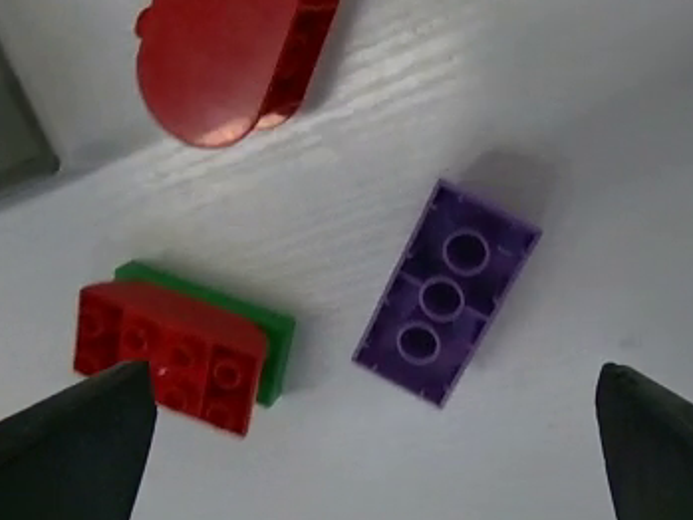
### Would the horizontal pixel coordinate of the centre be larger than that of the purple brick at (467,251)?
No

### To drag the green lego at (277,324) away from the purple brick at (467,251), should I pull it leftward in the picture?
Yes

